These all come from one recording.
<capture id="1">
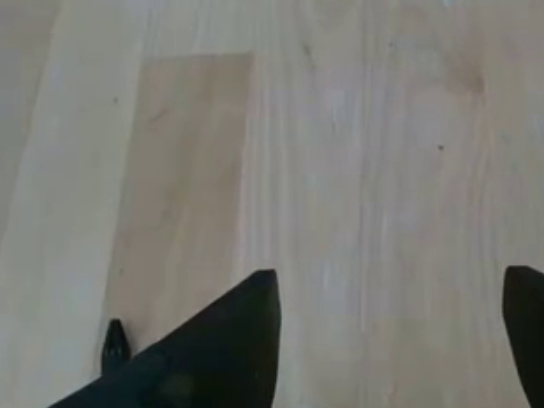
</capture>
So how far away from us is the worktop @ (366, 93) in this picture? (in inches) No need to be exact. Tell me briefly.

Somewhere near 9 in.

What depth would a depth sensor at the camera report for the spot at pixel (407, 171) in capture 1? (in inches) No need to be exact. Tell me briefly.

Roughly 8 in from the viewpoint.

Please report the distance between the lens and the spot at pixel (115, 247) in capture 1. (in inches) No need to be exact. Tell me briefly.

Roughly 9 in.

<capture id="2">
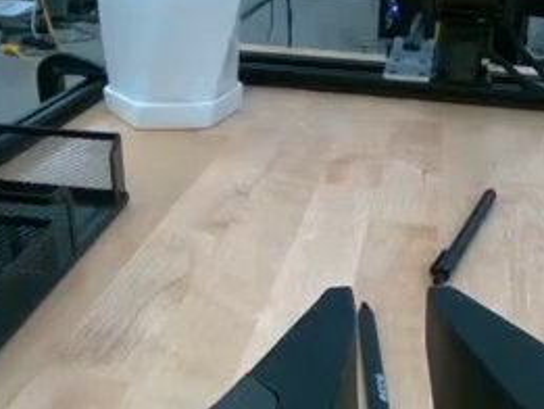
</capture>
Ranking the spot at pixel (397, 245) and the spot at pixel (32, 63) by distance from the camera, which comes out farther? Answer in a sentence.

I'd go with the spot at pixel (32, 63).

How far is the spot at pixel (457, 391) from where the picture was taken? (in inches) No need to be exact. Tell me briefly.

3 in.

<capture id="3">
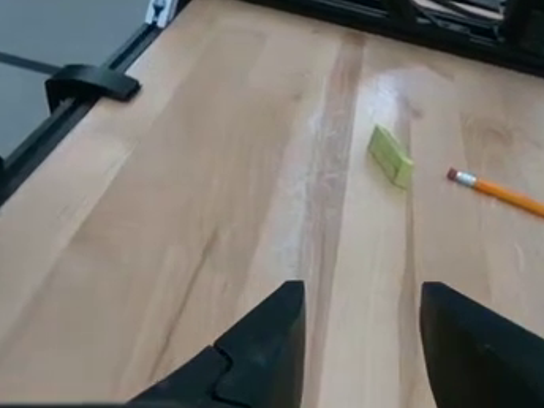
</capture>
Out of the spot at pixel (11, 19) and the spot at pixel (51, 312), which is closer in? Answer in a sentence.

The spot at pixel (51, 312) sits closer.

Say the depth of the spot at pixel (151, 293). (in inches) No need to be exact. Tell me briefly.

Around 10 in.

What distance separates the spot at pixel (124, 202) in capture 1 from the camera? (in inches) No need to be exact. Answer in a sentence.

It's roughly 9 in from the lens.

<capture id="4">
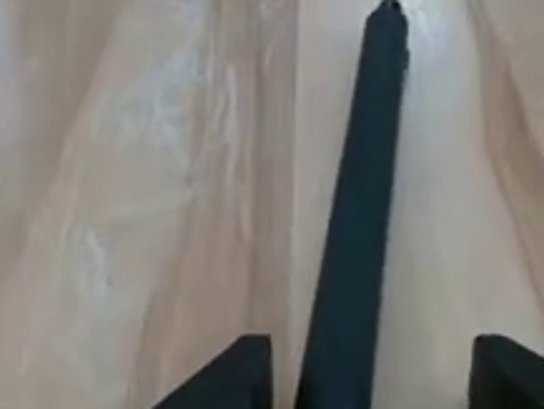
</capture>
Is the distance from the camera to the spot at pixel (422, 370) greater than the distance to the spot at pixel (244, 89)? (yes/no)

No.

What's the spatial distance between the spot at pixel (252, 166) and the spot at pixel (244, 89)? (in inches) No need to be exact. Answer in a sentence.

The distance is about 1 in.

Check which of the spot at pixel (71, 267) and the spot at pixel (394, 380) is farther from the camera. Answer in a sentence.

It would be the spot at pixel (71, 267).

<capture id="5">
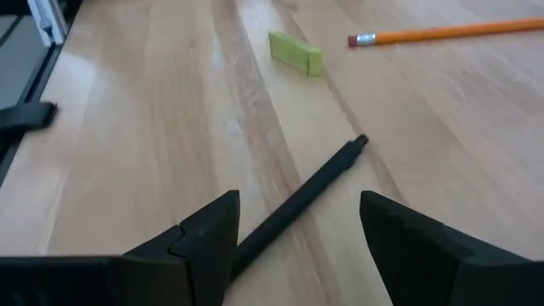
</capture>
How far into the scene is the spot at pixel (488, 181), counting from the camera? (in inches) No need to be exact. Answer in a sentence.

The depth is 5 in.

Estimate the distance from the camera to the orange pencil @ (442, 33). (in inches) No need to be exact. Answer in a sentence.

It's about 8 in away.

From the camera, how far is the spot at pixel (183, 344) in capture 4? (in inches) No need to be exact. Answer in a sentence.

The camera is 5 in from the spot at pixel (183, 344) in capture 4.

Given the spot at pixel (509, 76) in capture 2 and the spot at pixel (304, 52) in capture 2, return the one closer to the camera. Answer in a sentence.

That would be the spot at pixel (509, 76) in capture 2.

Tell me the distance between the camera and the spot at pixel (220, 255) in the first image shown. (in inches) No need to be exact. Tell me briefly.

Maybe 8 in.

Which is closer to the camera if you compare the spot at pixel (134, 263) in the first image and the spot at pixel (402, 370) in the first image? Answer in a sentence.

The closer one is the spot at pixel (402, 370) in the first image.

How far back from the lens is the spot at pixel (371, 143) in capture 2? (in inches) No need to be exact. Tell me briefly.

Approximately 24 in.

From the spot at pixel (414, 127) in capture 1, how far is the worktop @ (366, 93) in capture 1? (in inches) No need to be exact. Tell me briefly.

roughly 1 in

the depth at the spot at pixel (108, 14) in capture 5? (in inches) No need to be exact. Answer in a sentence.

The depth is 12 in.

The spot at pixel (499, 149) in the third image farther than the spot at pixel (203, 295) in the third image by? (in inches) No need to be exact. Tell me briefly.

6 in.

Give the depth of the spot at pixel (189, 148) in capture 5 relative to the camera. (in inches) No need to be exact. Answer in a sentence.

It's 7 in away.

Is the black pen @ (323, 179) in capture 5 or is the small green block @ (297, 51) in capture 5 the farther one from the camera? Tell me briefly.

the small green block

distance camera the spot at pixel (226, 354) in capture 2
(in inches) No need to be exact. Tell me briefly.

Roughly 14 in.

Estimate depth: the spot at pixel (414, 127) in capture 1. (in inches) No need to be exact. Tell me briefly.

Close to 8 in.

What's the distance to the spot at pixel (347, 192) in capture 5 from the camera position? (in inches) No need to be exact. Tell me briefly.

Approximately 6 in.

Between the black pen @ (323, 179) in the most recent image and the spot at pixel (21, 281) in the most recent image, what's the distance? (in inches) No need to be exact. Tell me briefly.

Around 5 in, point to point.

